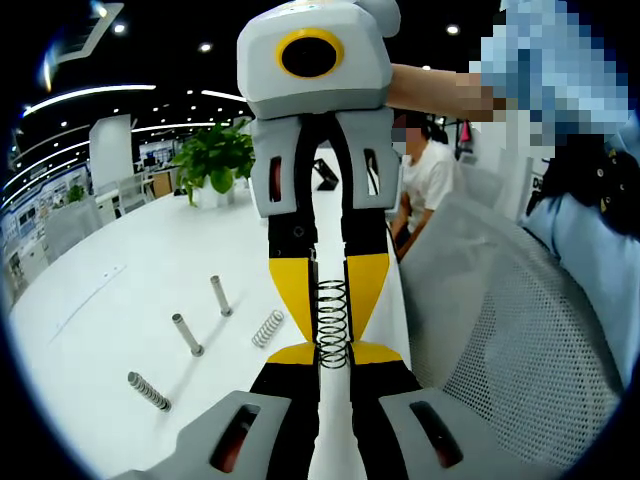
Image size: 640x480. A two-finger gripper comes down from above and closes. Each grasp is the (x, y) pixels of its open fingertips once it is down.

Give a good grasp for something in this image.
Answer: [[176, 343], [199, 328]]

